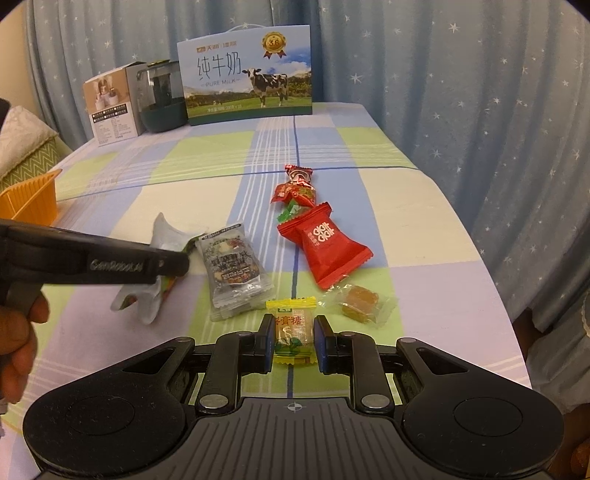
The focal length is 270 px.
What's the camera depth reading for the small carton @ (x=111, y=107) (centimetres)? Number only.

48.0

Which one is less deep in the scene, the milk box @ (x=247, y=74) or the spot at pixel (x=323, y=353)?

spot at pixel (x=323, y=353)

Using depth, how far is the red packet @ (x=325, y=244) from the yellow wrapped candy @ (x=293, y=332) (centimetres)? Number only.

8.7

